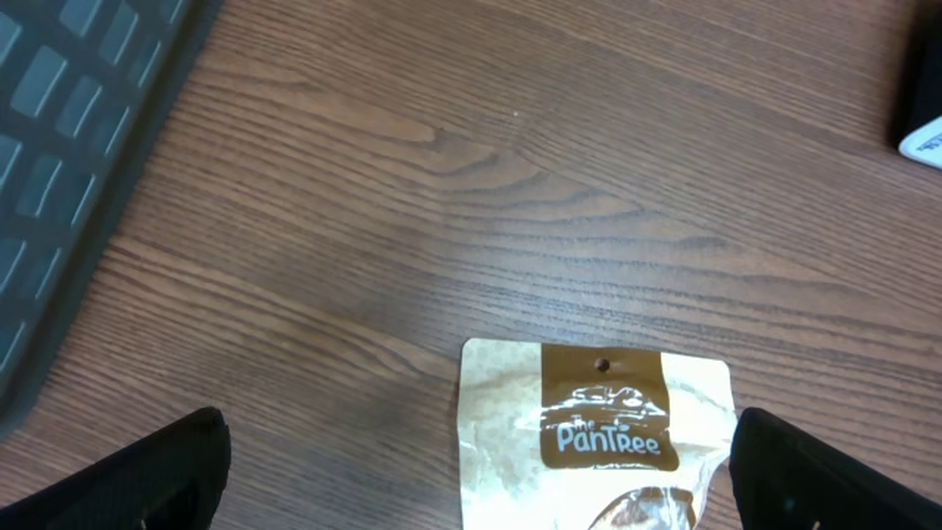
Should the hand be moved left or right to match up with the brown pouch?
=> right
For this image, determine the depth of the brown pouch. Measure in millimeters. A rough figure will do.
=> 246 mm
